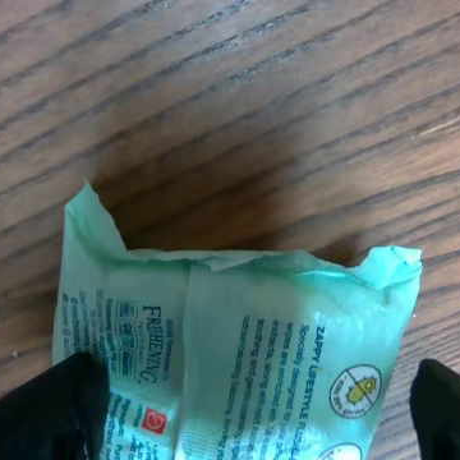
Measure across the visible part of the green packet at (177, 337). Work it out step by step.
Real size ≈ 7.6 cm
Opposite edges: (55, 314), (388, 379)
Size in the image = √((388 - 55)² + (379 - 314)²) = 339 px
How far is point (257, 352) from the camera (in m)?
0.085
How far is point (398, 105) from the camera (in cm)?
10.3
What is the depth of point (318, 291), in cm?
8.8
